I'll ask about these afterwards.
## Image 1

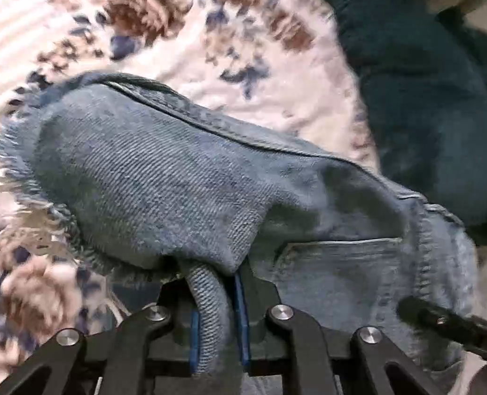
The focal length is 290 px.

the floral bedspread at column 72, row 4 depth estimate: 36 centimetres.
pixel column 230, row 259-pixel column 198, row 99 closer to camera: Pixel column 230, row 259.
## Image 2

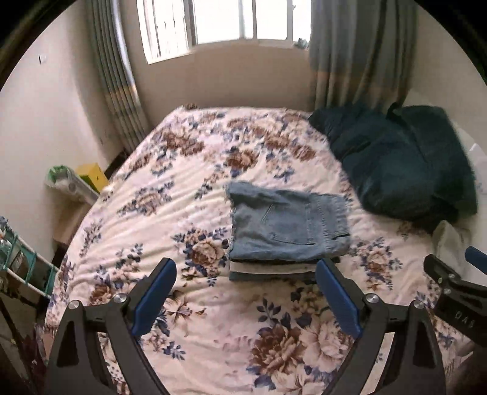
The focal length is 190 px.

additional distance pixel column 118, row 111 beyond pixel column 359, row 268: 93 centimetres.
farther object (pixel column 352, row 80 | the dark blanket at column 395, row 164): Pixel column 352, row 80.
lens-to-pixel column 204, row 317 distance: 45 centimetres.
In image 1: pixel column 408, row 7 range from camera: 62 centimetres.
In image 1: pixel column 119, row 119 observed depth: 9 centimetres.
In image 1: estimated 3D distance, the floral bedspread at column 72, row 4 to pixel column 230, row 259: 53 centimetres.
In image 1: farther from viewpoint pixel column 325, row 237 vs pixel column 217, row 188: Pixel column 325, row 237.
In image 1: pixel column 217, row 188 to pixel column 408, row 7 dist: 92 centimetres.
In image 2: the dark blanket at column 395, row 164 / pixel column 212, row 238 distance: 79 centimetres.
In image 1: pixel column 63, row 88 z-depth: 10 centimetres.
